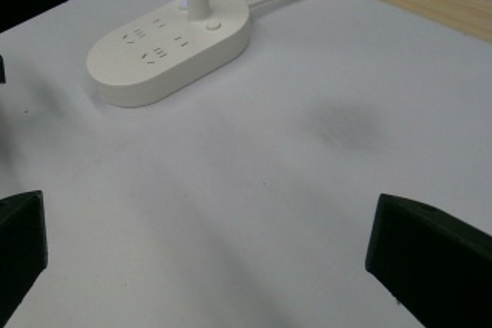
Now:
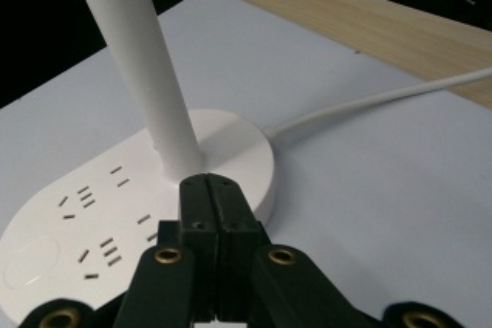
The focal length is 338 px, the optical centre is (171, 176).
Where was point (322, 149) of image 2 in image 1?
[276, 17]
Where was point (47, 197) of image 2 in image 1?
[114, 35]
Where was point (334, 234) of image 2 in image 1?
[280, 51]
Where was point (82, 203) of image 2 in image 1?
[138, 36]
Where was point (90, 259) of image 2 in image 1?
[148, 56]
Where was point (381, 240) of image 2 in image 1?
[303, 51]
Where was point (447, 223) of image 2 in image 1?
[336, 42]
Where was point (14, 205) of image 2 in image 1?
[80, 56]
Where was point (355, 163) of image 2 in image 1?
[294, 22]
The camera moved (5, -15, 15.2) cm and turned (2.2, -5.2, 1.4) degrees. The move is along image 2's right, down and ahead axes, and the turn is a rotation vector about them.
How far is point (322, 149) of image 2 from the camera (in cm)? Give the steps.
In image 1: (276, 17)
Lens distortion: small
Corrected for the turn = (276, 17) rotated by (-2.2, 5.2, -1.4) degrees = (305, 25)
Disparity in y = 25 − 149 = -124 px
Pixels from centre = 25 − 176 = -151 px
Depth = (focal length × move down − pixels from centre × move ahead) / disparity = (338 × (-15) − (-151) × 15.2) / (-124) = (-5070 − (-2295.2)) / (-124) = -2774.8 / (-124) = 22.4 cm
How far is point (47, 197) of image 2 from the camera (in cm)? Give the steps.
In image 1: (114, 35)
Lens distortion: small
Corrected for the turn = (114, 35) rotated by (-2.2, 5.2, -1.4) degrees = (143, 53)
Disparity in y = 53 − 197 = -144 px
Pixels from centre = 53 − 176 = -123 px
Depth = (focal length × move down − pixels from centre × move ahead) / disparity = (338 × (-15) − (-123) × 15.2) / (-144) = (-5070 − (-1869.6)) / (-144) = -3200.4 / (-144) = 22.2 cm
